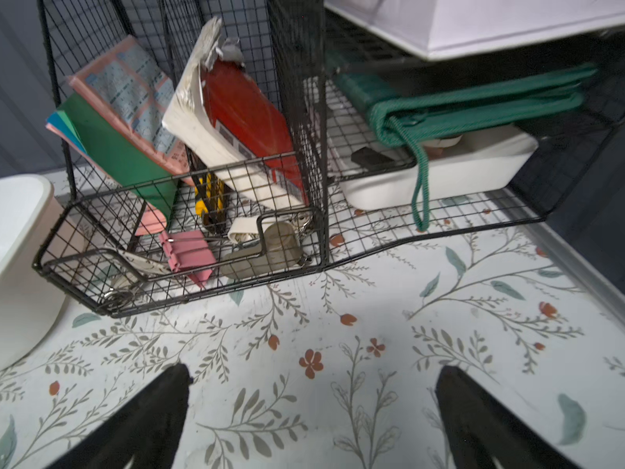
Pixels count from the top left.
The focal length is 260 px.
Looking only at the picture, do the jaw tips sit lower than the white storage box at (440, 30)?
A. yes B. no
A
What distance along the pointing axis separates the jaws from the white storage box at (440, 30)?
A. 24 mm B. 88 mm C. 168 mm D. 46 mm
B
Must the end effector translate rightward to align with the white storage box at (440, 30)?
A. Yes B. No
A
